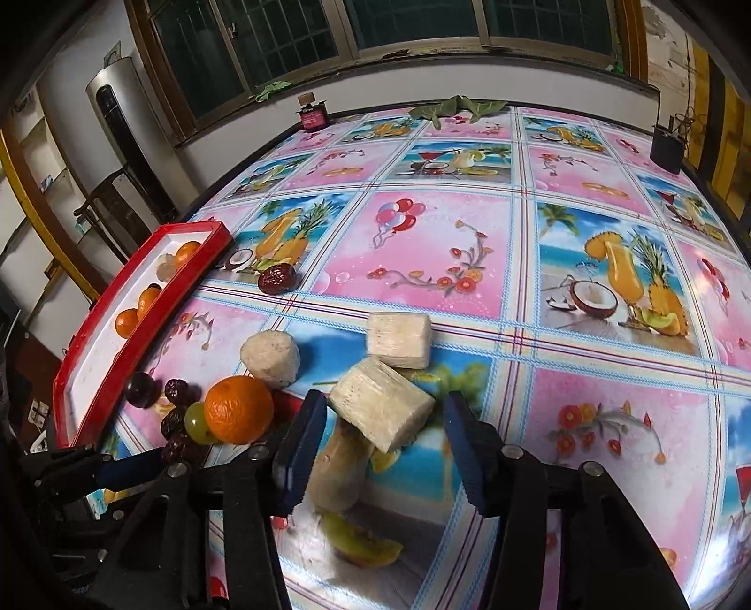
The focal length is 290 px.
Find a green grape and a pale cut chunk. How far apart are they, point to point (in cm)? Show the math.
Green grape: pixel (196, 429), depth ≈ 12.4 cm
Pale cut chunk: pixel (389, 409), depth ≈ 10.6 cm
Difference in the image plane ≈ 10.5 cm
Depth difference = 12.4 − 10.6 = 1.8 cm
Distance = √(difference in the image plane² + depth difference²) = √(10.5² + 1.8²) = 10.7 cm
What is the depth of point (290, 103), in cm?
108.4
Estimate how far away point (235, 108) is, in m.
1.19
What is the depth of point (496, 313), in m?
0.15
